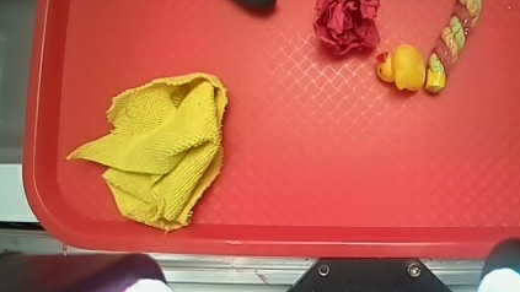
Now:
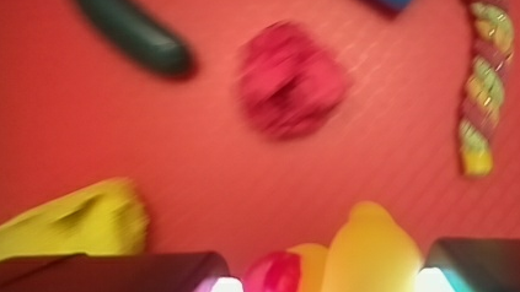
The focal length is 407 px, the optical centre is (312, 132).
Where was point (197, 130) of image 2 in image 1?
[271, 49]
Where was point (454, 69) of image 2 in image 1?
[442, 23]
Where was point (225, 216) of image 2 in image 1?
[282, 107]
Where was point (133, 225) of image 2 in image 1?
[224, 99]
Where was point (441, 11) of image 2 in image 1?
out of view
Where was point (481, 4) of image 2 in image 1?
out of view
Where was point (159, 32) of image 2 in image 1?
out of view
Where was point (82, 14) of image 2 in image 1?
out of view
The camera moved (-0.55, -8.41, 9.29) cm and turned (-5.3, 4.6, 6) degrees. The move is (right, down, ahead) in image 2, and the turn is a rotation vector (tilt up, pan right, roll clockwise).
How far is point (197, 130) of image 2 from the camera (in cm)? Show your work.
Match in image 1: (271, 49)
Lens distortion: small
With the camera's turn undone = (271, 49) rotated by (5.3, -4.6, -6) degrees = (226, 14)
Parallax in y = 14 - 130 = -116 px
Pixels from centre = 14 - 132 = -118 px
Depth = (focal length * move down - pixels from centre * move ahead) / parallax = (407 * (-8.41) - (-118) * 9.29) / (-116) = (-3422.87 - (-1096.22)) / (-116) = -2326.65 / (-116) = 20.1 cm
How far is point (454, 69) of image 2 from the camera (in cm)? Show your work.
Match in image 1: (442, 23)
Lens distortion: small
With the camera's turn undone = (442, 23) rotated by (5.3, -4.6, -6) degrees = (396, -27)
Parallax in y = -27 - 69 = -96 px
Pixels from centre = -27 - 132 = -159 px
Depth = (focal length * move down - pixels from centre * move ahead) / parallax = (407 * (-8.41) - (-159) * 9.29) / (-96) = (-3422.87 - (-1477.11)) / (-96) = -1945.76 / (-96) = 20.3 cm
